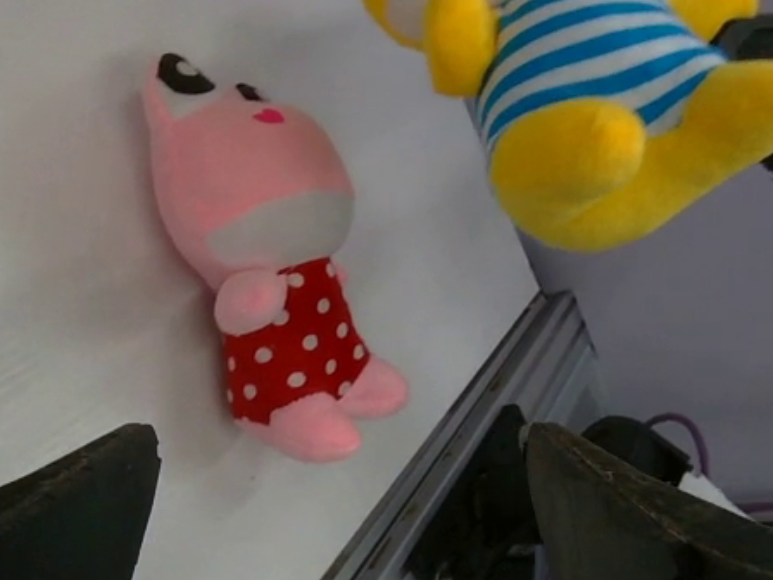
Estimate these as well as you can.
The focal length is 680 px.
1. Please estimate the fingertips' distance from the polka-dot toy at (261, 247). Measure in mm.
179 millimeters
